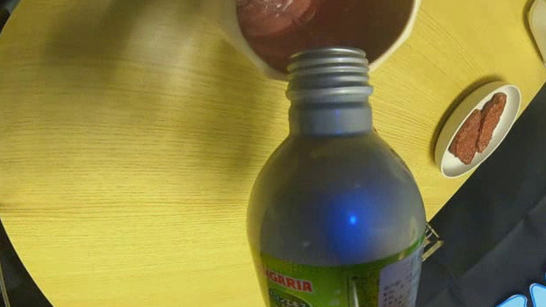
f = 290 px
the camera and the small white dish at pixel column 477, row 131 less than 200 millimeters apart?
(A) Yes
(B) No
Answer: (B) No
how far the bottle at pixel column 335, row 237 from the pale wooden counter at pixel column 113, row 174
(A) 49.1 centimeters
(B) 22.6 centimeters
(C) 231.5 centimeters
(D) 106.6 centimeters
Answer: (B) 22.6 centimeters
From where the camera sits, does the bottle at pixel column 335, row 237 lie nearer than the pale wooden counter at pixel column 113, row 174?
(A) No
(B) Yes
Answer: (B) Yes
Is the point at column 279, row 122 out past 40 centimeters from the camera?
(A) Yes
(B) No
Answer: (B) No
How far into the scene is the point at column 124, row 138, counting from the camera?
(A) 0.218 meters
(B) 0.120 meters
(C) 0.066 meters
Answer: (A) 0.218 meters
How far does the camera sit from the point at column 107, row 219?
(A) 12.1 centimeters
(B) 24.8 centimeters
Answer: (B) 24.8 centimeters
